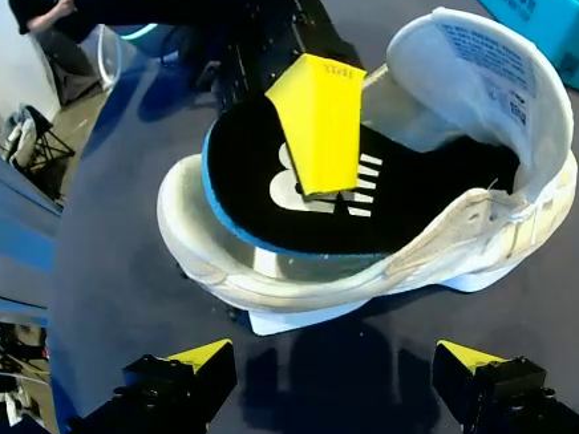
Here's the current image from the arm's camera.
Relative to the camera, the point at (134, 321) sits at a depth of 20.5 cm.
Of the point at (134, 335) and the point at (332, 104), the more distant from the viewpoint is the point at (134, 335).
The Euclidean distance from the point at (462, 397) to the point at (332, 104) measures 10.5 cm.
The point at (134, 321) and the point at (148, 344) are 2.4 cm apart.
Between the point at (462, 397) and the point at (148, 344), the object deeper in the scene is the point at (148, 344).
